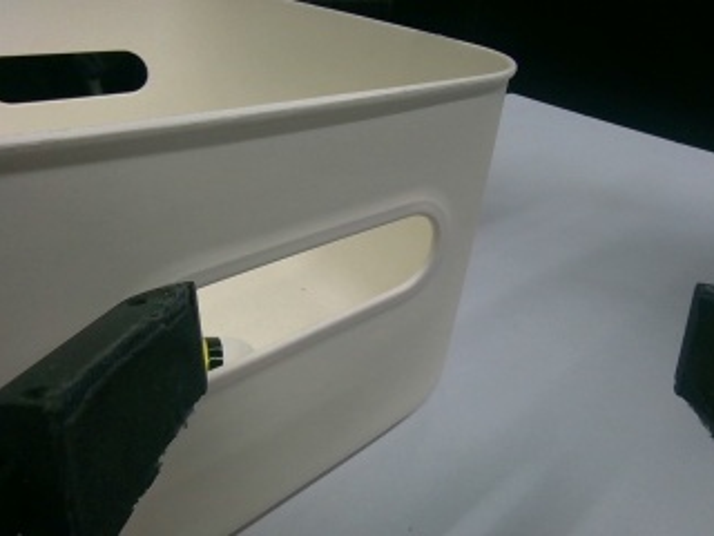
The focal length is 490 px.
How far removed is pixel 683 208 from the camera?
15.91 inches

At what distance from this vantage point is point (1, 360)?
0.085m

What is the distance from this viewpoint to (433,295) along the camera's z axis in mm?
177

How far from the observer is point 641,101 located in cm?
61.4

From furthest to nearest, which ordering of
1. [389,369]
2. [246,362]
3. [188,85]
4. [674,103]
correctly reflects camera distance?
1. [674,103]
2. [188,85]
3. [389,369]
4. [246,362]

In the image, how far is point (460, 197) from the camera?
0.160m

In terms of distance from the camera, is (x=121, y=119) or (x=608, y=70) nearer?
(x=121, y=119)

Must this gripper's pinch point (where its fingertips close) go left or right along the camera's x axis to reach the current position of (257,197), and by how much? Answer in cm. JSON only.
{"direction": "left", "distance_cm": 4.1}

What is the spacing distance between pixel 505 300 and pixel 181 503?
211 mm

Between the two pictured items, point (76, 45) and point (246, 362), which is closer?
point (246, 362)

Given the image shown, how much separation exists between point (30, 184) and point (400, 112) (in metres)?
0.081

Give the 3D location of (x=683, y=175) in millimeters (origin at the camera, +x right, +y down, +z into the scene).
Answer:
(335, -95, 467)

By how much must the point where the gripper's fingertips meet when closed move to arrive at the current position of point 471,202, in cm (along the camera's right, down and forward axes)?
(2.1, -3.0, 5.3)

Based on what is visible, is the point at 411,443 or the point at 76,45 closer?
the point at 411,443

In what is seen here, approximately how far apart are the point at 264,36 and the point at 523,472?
0.251 meters

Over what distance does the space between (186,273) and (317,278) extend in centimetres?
18.9

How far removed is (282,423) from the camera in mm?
153

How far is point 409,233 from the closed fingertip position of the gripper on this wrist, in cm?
11.2

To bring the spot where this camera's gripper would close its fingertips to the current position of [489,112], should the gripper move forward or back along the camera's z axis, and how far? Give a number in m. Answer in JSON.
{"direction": "forward", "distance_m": 0.036}

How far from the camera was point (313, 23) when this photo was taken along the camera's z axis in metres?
0.232

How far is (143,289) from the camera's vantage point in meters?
0.097

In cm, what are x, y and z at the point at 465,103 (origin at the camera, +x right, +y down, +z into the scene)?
(3.2, -4.7, 13.8)

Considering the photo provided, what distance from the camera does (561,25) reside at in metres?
0.669

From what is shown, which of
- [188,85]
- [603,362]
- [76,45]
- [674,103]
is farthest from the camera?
[674,103]

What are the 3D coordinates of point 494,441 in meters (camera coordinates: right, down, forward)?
(0.060, 0.076, 0.207)
